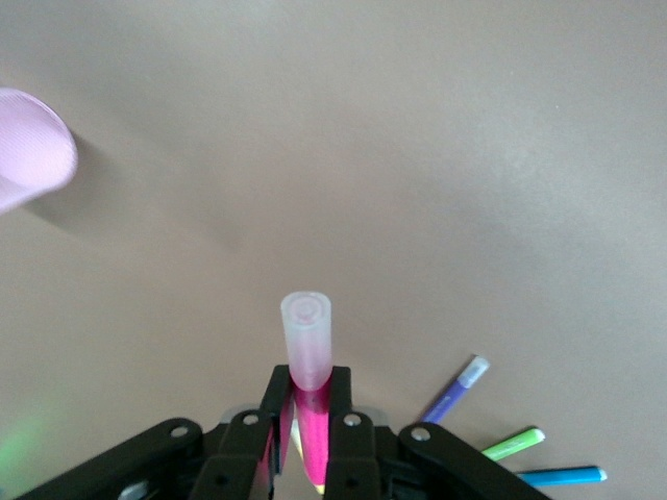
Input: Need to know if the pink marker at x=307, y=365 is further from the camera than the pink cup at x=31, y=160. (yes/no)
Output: no
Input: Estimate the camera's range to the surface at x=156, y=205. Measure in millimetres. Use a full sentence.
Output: From where the picture was taken, the surface at x=156, y=205 is about 361 millimetres away.
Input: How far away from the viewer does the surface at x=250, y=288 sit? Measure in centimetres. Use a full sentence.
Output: The surface at x=250, y=288 is at a depth of 39.9 centimetres.
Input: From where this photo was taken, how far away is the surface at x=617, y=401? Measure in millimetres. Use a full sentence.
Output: The camera is separated from the surface at x=617, y=401 by 463 millimetres.
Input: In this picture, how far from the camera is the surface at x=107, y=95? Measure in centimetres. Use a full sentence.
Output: The estimated depth of the surface at x=107, y=95 from the camera is 31.9 centimetres.
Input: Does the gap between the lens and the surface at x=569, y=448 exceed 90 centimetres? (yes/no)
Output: no
